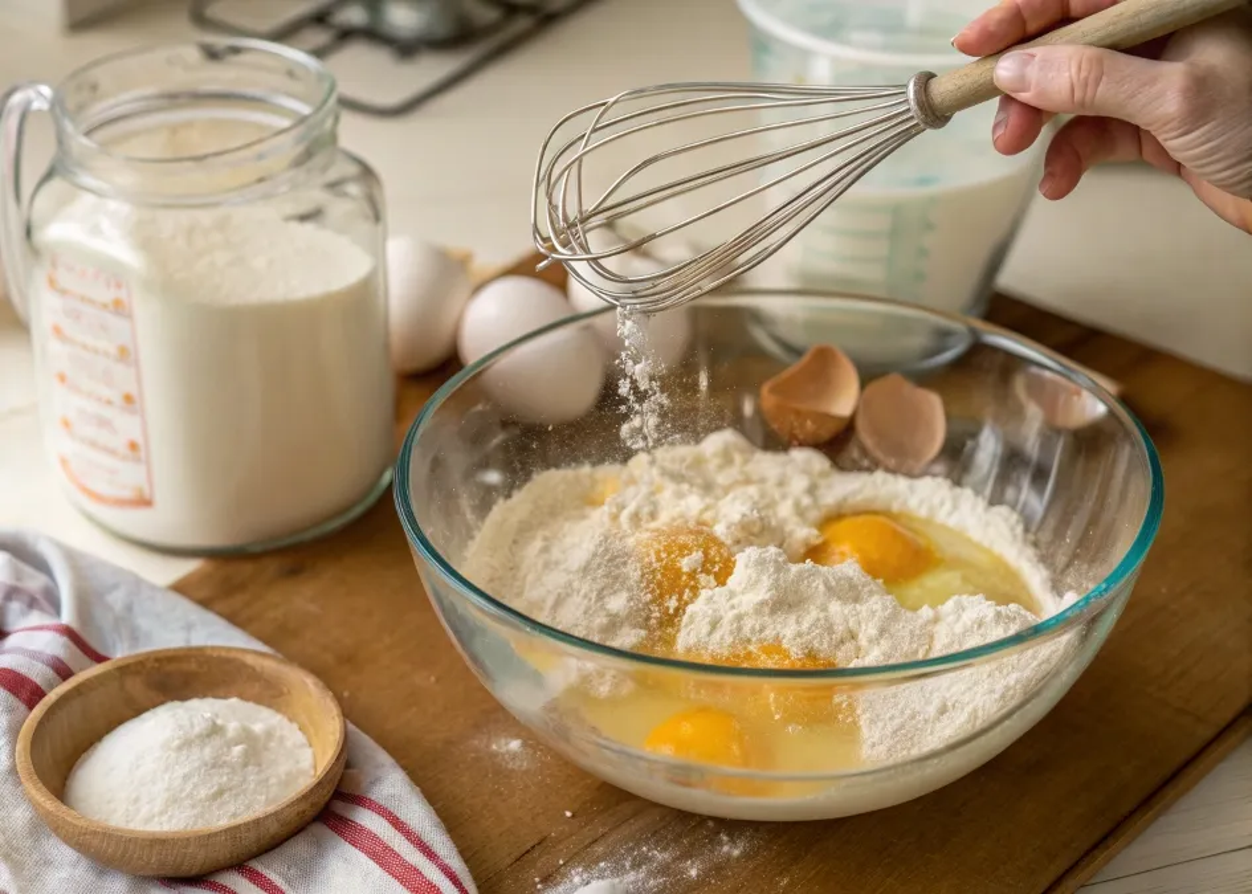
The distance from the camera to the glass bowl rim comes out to 62.2 centimetres.
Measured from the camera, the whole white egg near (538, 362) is 78.3 centimetres away.
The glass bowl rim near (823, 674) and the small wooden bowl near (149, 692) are 23.0 centimetres apart.
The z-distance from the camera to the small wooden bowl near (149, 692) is 72.0 centimetres.
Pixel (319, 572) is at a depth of 81.7 centimetres.
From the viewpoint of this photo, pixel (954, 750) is 66.1 centimetres away.
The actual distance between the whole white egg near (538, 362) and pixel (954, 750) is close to 21.3 centimetres.
